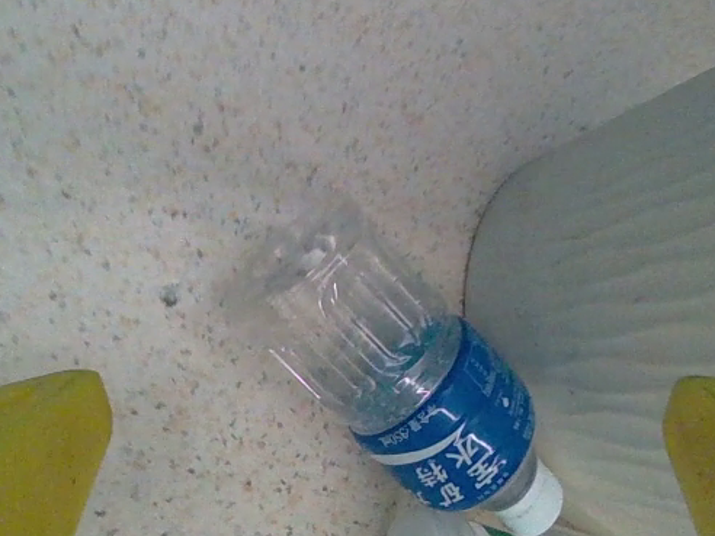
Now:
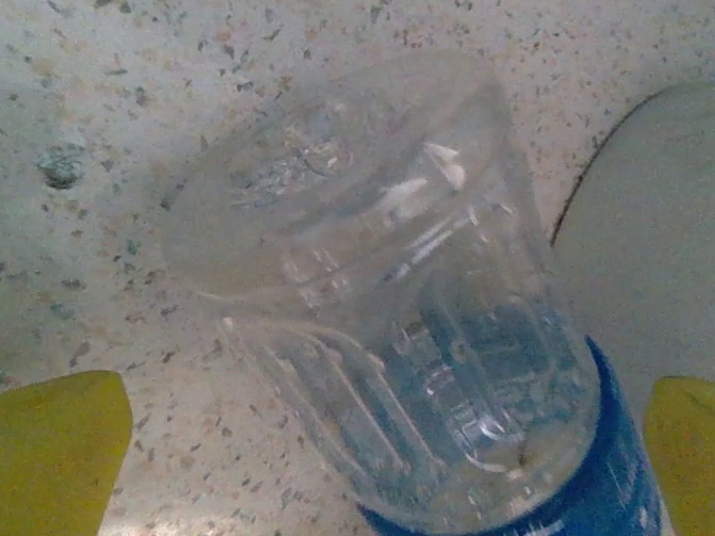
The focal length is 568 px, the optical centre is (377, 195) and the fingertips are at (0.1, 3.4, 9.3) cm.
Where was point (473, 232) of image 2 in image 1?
[347, 267]
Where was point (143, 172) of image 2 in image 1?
[207, 290]
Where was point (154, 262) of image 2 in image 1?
[222, 334]
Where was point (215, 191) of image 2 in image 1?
[242, 289]
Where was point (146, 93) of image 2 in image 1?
[202, 252]
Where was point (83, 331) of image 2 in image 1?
[194, 375]
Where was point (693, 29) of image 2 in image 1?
[534, 123]
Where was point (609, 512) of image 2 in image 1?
[477, 399]
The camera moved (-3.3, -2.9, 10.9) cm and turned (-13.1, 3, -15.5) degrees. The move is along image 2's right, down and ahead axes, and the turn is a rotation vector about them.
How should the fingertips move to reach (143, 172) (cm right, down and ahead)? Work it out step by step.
In image 1: (207, 290)
Lens distortion: small
With the camera's turn undone = (207, 290) rotated by (13.1, -3, 15.5) degrees = (173, 108)
Shift in y = 108 - 172 = -64 px
Pixels from centre = 108 - 195 = -87 px
Depth = (focal length * move down - pixels from centre * move ahead) / shift = (568 * (-2.9) - (-87) * 10.9) / (-64) = (-1647.2 - (-948.3)) / (-64) = -698.9 / (-64) = 10.9 cm
Right of the camera = (x - centre x) * depth / focal length = (143 - 377) * 10.9 / 568 = -4.5 cm
Down from the camera = (y - centre y) * depth / focal length = (172 - 195) * 10.9 / 568 = -0.4 cm
Offset = (right, down, depth) - fingertips = (-4.5, -0.4, 10.9) - (0.1, 3.4, 9.3) = (-4.6, -3.8, 1.6) cm
Between the fingers? no
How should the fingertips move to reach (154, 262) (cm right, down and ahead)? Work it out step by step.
In image 1: (222, 334)
Lens distortion: small
With the camera's turn undone = (222, 334) rotated by (13.1, -3, 15.5) degrees = (179, 154)
Shift in y = 154 - 262 = -108 px
Pixels from centre = 154 - 195 = -41 px
Depth = (focal length * move down - pixels from centre * move ahead) / shift = (568 * (-2.9) - (-41) * 10.9) / (-108) = (-1647.2 - (-446.9)) / (-108) = -1200.3 / (-108) = 11.1 cm
Right of the camera = (x - centre x) * depth / focal length = (154 - 377) * 11.1 / 568 = -4.4 cm
Down from the camera = (y - centre y) * depth / focal length = (262 - 195) * 11.1 / 568 = 1.3 cm
Offset = (right, down, depth) - fingertips = (-4.4, 1.3, 11.1) - (0.1, 3.4, 9.3) = (-4.5, -2.1, 1.8) cm
Between the fingers? no
